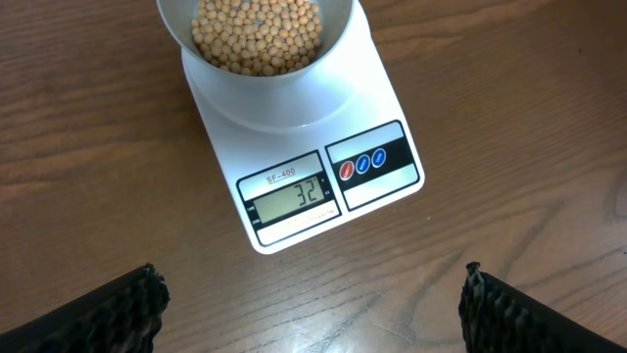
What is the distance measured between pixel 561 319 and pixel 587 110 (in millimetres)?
345

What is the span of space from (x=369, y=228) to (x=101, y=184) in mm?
217

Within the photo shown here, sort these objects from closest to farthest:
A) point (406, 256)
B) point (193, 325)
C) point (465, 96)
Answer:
1. point (193, 325)
2. point (406, 256)
3. point (465, 96)

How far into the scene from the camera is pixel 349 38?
0.246 m

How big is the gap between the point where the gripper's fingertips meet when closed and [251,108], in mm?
163

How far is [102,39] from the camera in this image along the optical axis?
0.842 ft

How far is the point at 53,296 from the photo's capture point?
23.2 centimetres

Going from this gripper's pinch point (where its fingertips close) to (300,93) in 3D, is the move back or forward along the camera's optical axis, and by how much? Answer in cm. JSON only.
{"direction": "forward", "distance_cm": 13.8}

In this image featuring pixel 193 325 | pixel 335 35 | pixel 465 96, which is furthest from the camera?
pixel 465 96

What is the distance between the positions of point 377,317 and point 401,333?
0.082ft

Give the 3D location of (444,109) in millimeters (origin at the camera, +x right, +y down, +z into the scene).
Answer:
(118, -62, 293)

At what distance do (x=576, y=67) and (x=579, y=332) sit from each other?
1.188ft

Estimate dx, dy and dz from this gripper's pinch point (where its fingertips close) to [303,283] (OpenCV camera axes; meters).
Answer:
(-0.010, 0.053, 0.163)

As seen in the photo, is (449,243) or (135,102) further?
(449,243)

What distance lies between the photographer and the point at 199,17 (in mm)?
217

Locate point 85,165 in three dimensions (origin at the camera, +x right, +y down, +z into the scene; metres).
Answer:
(-0.179, -0.009, 0.245)

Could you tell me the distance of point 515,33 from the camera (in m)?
0.313

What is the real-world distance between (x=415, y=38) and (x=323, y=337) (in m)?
0.277

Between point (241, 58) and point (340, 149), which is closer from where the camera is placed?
point (241, 58)

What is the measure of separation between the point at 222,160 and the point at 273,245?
7.5cm

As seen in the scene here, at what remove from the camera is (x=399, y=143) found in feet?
0.858

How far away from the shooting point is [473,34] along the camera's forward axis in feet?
1.004

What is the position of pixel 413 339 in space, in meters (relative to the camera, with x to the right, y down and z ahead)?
(0.082, 0.137, 0.267)

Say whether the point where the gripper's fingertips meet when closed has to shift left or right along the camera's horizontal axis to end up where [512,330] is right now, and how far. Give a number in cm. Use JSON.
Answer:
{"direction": "right", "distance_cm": 4.8}

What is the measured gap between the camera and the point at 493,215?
0.289m

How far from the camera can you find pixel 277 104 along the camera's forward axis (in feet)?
0.754

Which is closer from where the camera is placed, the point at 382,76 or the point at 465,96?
the point at 382,76
